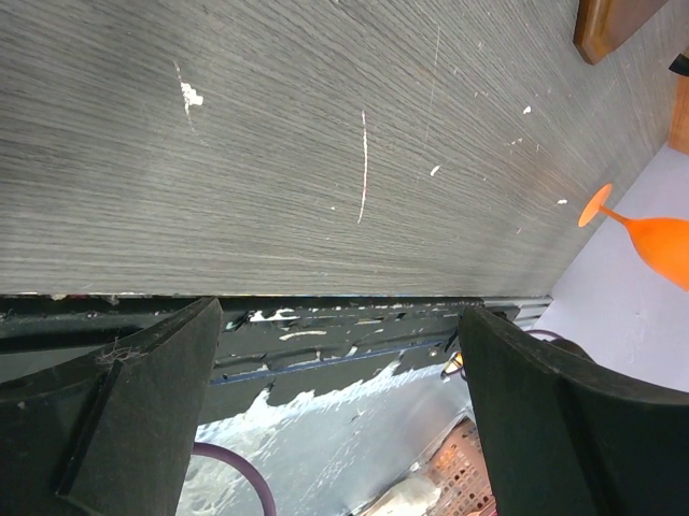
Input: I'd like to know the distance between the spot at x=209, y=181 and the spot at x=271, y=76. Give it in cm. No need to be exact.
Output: About 5 centimetres
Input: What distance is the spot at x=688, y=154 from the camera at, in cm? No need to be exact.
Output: About 69 centimetres
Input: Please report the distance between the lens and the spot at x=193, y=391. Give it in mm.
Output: About 123 millimetres
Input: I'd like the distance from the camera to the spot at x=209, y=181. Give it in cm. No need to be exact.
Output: About 19 centimetres
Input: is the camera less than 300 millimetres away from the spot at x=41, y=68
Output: Yes
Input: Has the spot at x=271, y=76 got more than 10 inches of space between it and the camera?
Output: No
